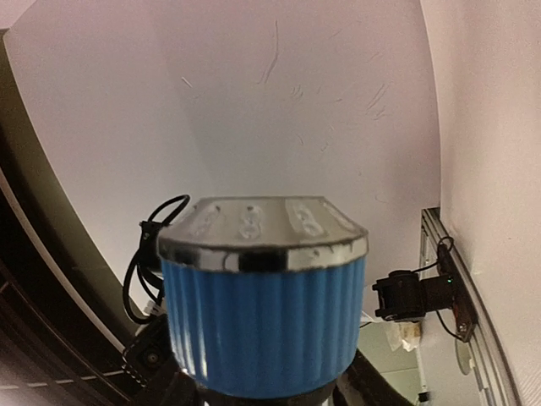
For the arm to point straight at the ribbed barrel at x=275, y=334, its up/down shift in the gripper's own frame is 1.5 inches up.
